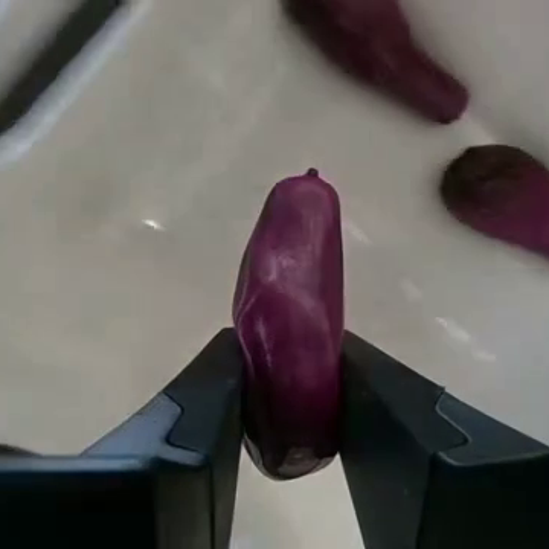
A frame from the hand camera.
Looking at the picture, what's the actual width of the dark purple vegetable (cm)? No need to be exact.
approx. 2 cm
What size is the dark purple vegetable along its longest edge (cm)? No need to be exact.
approx. 6 cm
